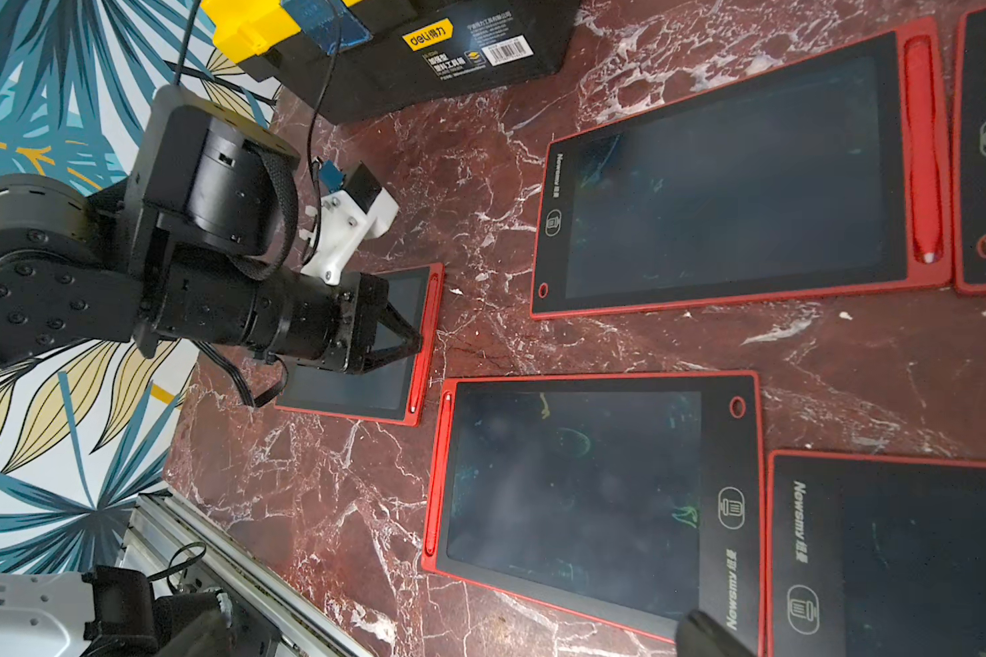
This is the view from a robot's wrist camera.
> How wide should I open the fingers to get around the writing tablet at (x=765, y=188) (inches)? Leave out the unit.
5.6
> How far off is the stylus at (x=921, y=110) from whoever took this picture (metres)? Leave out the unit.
0.235
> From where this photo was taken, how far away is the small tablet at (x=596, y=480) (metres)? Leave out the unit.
0.291
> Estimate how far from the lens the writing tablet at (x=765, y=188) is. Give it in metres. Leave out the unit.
0.270
